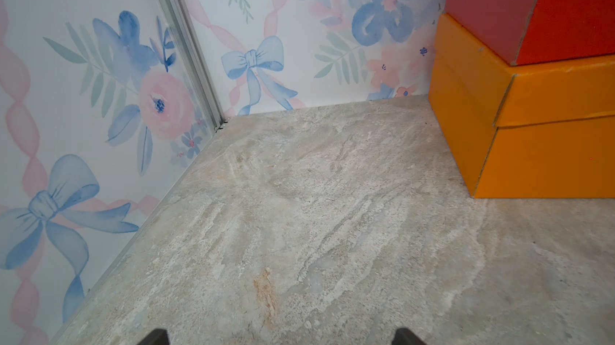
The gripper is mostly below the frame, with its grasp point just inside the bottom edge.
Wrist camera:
gripper-frame offset to the bottom orange box seen at [561, 147]	right: 9 in, up: 1 in, forward: 5 in
